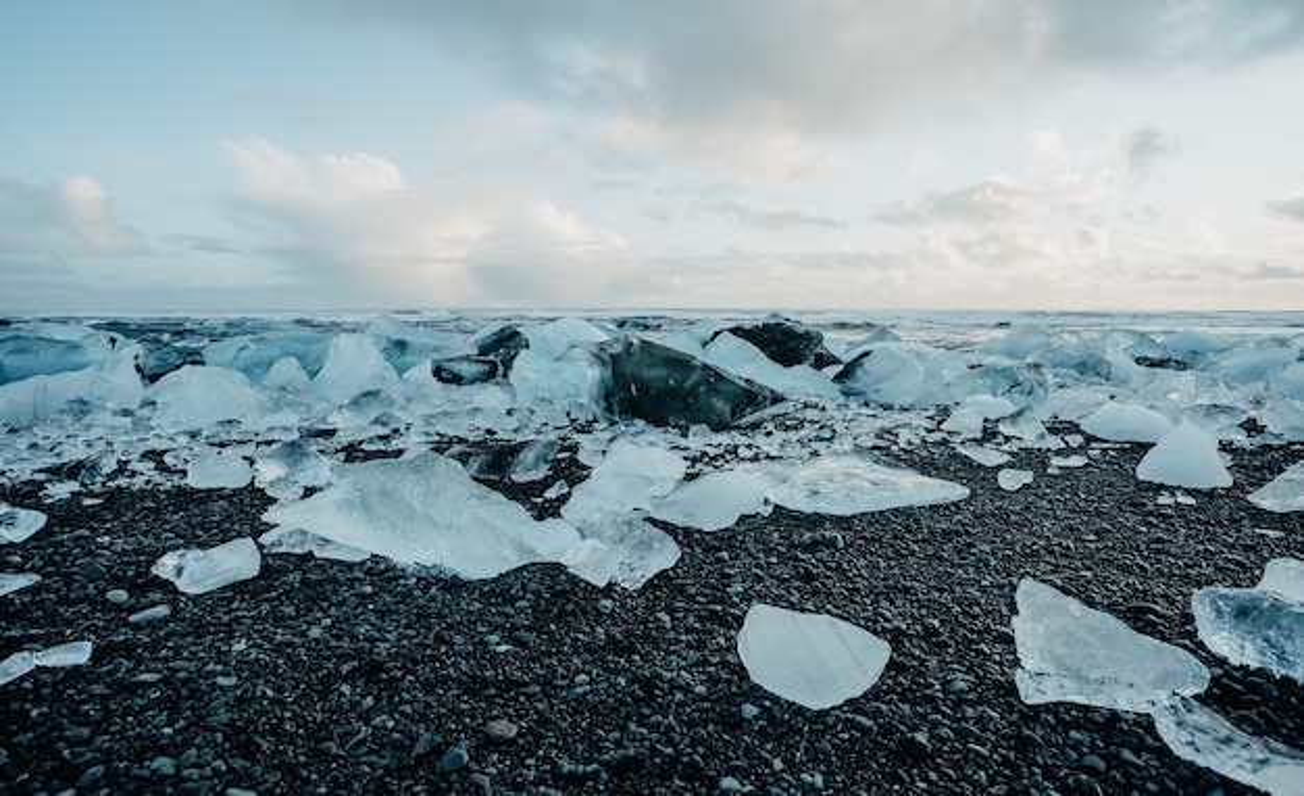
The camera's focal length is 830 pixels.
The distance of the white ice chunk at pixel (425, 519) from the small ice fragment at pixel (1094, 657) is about 2.08 metres.
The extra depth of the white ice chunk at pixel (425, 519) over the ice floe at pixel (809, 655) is 0.73 metres.
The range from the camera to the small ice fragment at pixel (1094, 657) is 2.13 metres.
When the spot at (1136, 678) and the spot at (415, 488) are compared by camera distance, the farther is the spot at (415, 488).
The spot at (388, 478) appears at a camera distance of 2.99 metres.
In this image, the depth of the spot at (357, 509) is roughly 2.86 metres.
